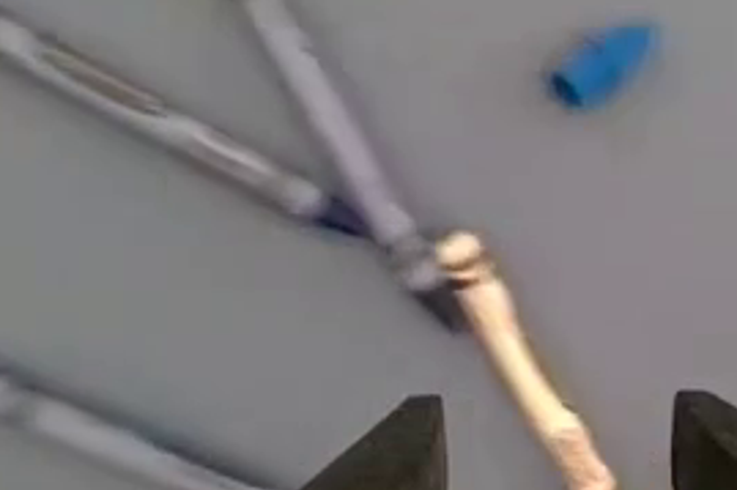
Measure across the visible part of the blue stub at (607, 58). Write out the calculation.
Physical span ≈ 2.6 cm
Edge pixels: (557, 100), (651, 23)
Span in the image = √((651 − 557)² + (100 − 23)²) = 122 px
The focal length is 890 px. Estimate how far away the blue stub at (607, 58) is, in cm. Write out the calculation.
Distance = focal length × physical span / span in the image = 890 × 2.6 / 122 = 19.0 cm
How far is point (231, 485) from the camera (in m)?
0.180
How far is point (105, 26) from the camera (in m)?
0.169
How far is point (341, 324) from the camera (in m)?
0.185
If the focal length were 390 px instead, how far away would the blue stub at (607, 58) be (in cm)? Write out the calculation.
Distance = focal length × physical span / span in the image = 390 × 2.6 / 122 = 8.3 cm
